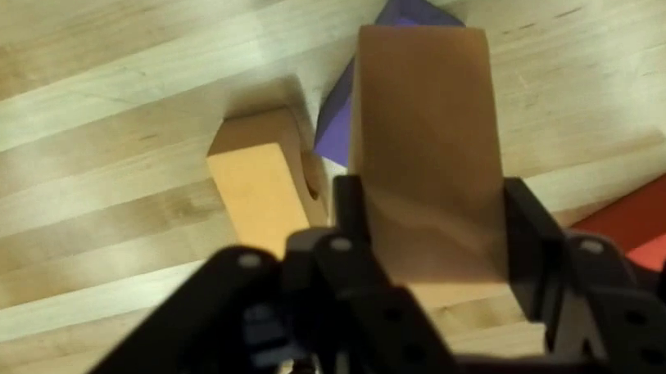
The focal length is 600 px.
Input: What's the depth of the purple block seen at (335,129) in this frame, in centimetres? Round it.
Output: roughly 27 centimetres
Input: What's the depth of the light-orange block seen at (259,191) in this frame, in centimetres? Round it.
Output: roughly 29 centimetres
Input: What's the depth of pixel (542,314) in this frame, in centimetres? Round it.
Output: roughly 14 centimetres
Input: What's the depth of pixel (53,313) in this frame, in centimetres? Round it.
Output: roughly 41 centimetres
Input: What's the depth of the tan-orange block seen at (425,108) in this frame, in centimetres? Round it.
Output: roughly 16 centimetres
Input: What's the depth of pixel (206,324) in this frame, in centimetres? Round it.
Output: roughly 10 centimetres
